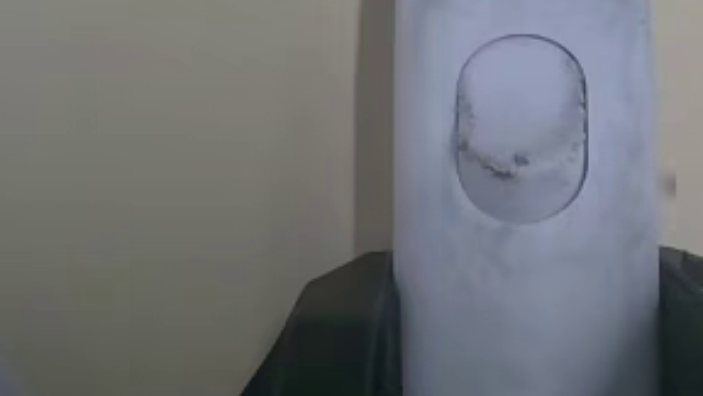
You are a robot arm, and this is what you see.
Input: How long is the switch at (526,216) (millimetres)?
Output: About 17 millimetres.
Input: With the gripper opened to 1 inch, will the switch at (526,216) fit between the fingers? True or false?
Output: True.
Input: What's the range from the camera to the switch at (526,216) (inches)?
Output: About 3.4 inches.
